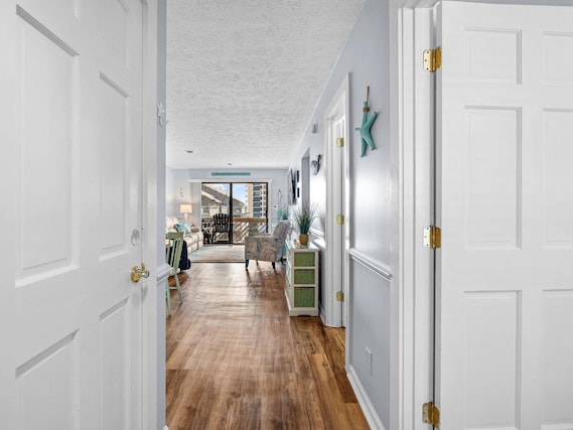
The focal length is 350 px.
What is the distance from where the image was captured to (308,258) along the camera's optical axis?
3723 mm

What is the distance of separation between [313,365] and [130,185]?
6.25ft

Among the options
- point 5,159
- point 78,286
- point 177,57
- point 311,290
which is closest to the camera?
point 5,159

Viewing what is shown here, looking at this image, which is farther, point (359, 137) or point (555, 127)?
point (359, 137)

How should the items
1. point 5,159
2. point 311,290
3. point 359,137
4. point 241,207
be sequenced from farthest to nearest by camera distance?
point 241,207 → point 311,290 → point 359,137 → point 5,159

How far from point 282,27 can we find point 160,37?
101 centimetres

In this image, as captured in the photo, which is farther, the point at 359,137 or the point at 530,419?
the point at 359,137

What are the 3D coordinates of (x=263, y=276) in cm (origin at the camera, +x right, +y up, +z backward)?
(-40, -104, -591)

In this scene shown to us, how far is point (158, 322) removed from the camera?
63.1 inches

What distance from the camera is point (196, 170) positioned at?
33.7ft

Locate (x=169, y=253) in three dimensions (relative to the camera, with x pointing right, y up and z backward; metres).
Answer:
(-1.33, -0.44, -3.93)

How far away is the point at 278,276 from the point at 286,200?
437cm

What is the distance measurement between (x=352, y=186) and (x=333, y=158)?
1078 millimetres

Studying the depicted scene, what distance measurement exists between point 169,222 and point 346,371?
7.33 metres

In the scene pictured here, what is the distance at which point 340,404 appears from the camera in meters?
2.05

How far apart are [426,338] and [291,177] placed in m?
6.94

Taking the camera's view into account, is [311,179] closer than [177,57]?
No

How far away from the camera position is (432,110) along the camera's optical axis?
1492 mm

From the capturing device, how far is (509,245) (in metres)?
1.47

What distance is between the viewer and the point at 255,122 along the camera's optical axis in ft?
16.1

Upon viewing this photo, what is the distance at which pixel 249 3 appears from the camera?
2.04 m

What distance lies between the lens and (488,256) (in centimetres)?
146

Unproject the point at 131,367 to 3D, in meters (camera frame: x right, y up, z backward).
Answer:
(-0.60, -0.59, -1.33)
